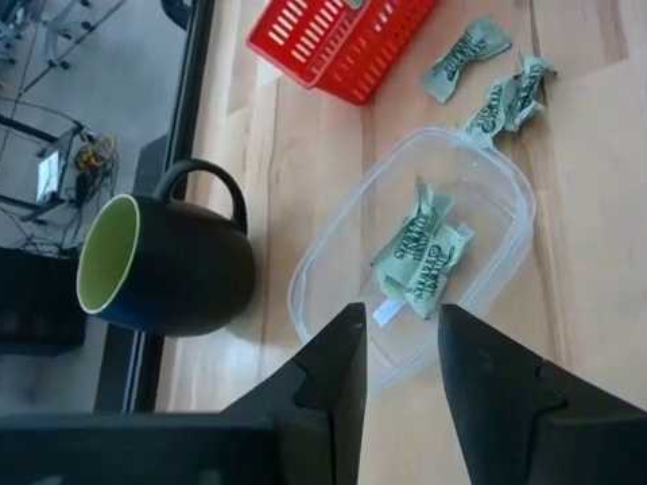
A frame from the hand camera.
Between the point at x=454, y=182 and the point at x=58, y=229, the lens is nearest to the point at x=454, y=182.
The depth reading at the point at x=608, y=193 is 0.207 meters.
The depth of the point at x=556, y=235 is 0.219 meters.
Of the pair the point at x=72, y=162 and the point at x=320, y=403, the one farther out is the point at x=72, y=162.
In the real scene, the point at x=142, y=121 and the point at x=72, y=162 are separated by 0.681 meters, point to point.
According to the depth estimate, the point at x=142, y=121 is 2.602 meters from the camera.
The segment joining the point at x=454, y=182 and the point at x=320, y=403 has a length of 0.231 meters.
